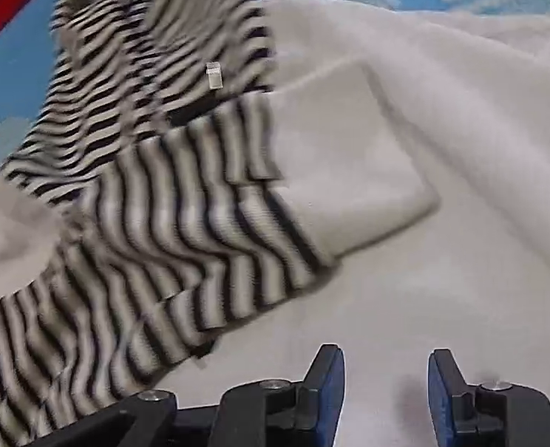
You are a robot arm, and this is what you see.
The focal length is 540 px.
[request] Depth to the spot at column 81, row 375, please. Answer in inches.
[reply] ~11.6 inches
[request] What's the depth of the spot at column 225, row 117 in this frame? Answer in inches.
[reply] ~12.3 inches
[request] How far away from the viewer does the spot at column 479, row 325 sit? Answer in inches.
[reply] ~7.9 inches
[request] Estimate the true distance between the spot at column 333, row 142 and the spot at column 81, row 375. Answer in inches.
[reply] ~7.5 inches
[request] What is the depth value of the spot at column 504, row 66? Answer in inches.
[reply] ~9.6 inches
